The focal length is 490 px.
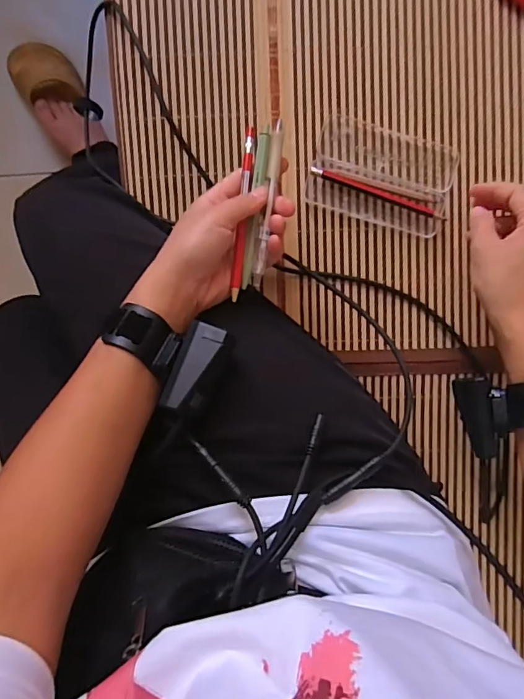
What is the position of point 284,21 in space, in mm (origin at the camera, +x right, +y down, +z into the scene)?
(22, -314, 467)

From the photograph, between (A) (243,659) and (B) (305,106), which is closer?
(A) (243,659)

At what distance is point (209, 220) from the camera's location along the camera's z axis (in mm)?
373

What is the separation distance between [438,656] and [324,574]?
0.325ft

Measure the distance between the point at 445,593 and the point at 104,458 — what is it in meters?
0.254

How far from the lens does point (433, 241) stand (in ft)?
1.562

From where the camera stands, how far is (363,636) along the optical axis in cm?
23.2

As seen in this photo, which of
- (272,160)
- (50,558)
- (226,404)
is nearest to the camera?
(50,558)

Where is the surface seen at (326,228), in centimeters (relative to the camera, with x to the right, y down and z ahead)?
(6.4, -12.0, 48.3)

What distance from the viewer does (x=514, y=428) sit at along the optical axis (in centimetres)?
39.7

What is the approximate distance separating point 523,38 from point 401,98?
0.130 meters

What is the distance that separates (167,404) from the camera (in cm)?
34.4

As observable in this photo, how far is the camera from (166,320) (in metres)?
0.373

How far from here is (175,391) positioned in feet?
1.134

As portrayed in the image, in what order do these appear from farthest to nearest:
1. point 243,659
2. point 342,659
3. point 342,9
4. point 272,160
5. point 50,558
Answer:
point 342,9
point 272,160
point 50,558
point 243,659
point 342,659

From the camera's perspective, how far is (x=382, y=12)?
1.564 feet

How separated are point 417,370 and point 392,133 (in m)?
0.234

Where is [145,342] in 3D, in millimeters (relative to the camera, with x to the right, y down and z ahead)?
(-83, -5, 348)

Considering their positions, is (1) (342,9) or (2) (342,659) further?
(1) (342,9)

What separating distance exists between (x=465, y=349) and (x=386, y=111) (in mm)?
245

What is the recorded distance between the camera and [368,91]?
0.474 metres

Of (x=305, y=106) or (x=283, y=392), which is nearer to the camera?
(x=283, y=392)

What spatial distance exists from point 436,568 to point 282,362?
7.42 inches
